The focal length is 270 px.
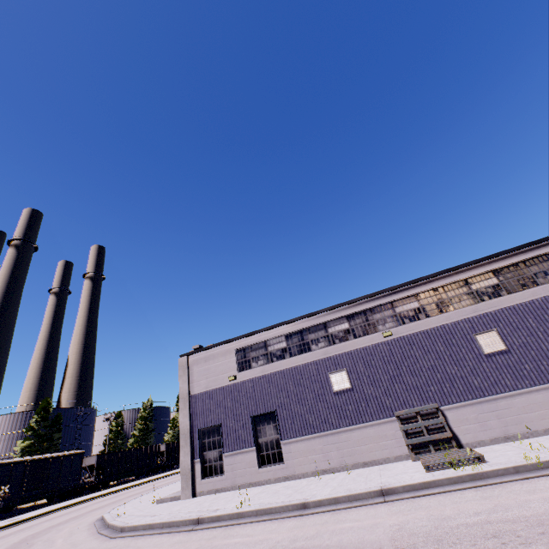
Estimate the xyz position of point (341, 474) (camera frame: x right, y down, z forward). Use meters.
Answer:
(3.03, 9.01, 12.35)

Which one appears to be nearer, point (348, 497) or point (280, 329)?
point (348, 497)

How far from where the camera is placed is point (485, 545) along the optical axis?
493 centimetres

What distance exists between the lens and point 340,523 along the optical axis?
7453 millimetres

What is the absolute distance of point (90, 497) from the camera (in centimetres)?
2850

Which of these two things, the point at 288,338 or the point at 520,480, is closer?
the point at 520,480

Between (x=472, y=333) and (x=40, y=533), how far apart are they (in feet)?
87.3

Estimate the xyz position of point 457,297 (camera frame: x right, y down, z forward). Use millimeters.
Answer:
(9586, 1190, 14367)

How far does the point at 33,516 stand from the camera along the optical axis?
23.7m

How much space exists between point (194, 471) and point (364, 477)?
9770 mm

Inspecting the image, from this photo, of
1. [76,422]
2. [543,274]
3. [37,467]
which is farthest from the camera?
[76,422]

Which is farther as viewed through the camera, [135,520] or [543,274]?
[543,274]

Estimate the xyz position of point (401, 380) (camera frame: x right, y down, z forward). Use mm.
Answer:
(6287, 5264, 13641)

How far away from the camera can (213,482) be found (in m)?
14.9

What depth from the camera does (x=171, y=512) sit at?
40.4 feet

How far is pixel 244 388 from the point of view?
645 inches

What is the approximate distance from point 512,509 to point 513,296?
34.7ft

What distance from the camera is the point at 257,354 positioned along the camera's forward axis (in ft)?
56.0

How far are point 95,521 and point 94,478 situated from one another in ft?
88.9

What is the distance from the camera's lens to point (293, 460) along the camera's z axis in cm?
1392

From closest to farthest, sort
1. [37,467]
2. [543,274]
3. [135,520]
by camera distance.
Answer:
[135,520] → [543,274] → [37,467]

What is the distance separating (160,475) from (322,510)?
137 ft

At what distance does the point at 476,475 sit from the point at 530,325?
8126 mm
